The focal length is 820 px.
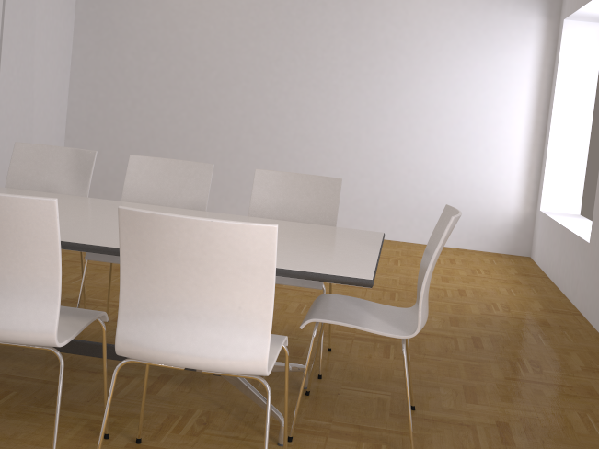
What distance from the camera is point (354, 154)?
342 inches

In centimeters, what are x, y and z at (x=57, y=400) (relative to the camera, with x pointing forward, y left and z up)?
(259, 75, -55)

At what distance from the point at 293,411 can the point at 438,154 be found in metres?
5.51

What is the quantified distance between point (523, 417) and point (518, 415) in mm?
24

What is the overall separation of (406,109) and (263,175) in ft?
14.7

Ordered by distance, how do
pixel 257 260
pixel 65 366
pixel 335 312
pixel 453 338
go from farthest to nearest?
pixel 453 338 > pixel 65 366 > pixel 335 312 > pixel 257 260

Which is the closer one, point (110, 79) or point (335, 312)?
point (335, 312)

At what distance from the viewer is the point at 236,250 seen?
7.74ft

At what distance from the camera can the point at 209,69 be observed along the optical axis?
878 centimetres

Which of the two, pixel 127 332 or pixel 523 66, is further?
pixel 523 66

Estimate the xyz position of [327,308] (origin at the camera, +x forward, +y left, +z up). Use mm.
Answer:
(3315, -112, -338)

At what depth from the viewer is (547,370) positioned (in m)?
4.47

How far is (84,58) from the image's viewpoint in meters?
8.96

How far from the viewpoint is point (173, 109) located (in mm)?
8885

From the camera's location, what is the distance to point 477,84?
27.6ft

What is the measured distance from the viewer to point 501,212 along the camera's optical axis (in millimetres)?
8542

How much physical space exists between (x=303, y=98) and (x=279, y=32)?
75cm

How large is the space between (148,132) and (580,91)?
457 centimetres

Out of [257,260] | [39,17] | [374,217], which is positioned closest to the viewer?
[257,260]

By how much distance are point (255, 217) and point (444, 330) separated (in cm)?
173

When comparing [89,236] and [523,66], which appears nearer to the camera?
[89,236]

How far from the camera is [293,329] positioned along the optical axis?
4773 mm

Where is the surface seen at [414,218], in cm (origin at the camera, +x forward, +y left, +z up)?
(868, -123, 7)
